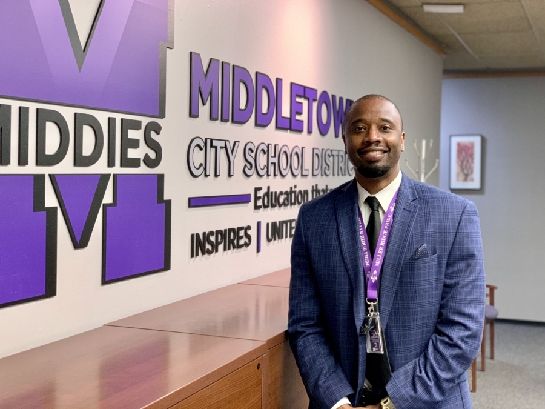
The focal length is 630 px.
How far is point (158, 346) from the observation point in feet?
6.59

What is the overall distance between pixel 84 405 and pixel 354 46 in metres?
3.58

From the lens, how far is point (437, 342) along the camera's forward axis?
1.84 m

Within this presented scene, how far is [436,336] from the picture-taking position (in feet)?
6.10

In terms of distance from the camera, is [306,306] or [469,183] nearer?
[306,306]

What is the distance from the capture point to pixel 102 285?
7.33ft

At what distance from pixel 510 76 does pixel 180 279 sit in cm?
703

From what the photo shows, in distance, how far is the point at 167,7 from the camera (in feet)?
8.26

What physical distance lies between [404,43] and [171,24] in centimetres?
357

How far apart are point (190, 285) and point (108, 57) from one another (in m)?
1.06

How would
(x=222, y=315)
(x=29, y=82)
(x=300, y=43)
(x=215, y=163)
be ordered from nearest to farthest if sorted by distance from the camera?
(x=29, y=82) < (x=222, y=315) < (x=215, y=163) < (x=300, y=43)

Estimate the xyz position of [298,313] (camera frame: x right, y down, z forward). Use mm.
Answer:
(85, 358, 2062)

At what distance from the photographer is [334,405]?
1.89 meters

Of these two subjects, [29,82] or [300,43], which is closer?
[29,82]

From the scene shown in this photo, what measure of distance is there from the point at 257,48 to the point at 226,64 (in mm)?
357

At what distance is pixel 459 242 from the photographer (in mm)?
1866

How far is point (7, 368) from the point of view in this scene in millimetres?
1754

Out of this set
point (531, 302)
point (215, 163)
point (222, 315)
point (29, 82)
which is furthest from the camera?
point (531, 302)

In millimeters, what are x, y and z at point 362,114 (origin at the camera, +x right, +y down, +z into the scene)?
(281, -282, 1964)

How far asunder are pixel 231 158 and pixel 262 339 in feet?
3.71

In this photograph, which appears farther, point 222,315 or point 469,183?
point 469,183

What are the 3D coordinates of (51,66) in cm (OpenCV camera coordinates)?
(-69, -43, 197)

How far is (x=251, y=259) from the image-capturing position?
3.28 metres
